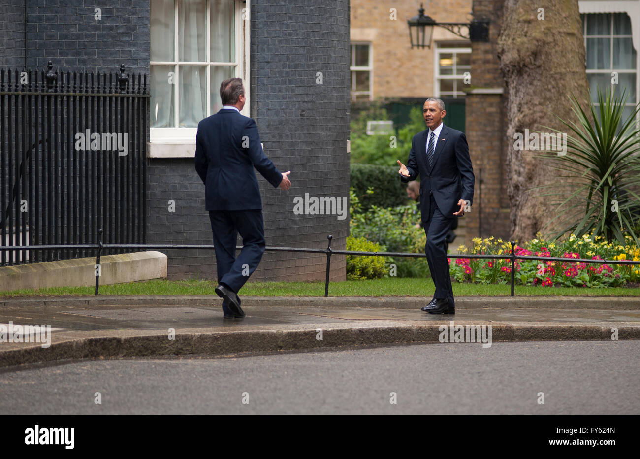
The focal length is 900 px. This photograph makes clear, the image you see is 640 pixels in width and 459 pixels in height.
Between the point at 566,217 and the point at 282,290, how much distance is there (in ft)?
17.7

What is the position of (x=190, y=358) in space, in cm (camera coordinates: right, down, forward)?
(-91, 91, 637)

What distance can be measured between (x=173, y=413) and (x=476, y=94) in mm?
15779

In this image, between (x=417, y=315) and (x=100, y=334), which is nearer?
(x=100, y=334)

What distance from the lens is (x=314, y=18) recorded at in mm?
11852

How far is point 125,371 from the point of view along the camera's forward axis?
583 cm

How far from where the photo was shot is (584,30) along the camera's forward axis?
18844 mm

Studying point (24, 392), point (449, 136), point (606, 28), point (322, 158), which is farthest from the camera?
point (606, 28)

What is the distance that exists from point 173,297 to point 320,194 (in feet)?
12.6

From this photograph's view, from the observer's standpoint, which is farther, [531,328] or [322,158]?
[322,158]

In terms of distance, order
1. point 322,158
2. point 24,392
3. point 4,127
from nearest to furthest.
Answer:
point 24,392 → point 4,127 → point 322,158

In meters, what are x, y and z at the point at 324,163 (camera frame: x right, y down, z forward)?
(0.06, -0.89, 12.15)

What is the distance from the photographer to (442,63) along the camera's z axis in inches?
1120

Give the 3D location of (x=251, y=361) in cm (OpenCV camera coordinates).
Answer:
(-48, 92, 628)

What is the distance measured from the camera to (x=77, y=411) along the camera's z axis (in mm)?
4891

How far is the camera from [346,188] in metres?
12.7

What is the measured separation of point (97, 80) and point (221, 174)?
3.88 metres

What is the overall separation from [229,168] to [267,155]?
4649 millimetres

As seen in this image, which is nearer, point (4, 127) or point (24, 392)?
point (24, 392)

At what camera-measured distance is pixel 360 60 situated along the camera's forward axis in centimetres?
2845

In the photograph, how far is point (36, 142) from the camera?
373 inches

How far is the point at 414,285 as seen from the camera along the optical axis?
37.3 ft

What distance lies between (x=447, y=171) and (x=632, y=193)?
472 cm
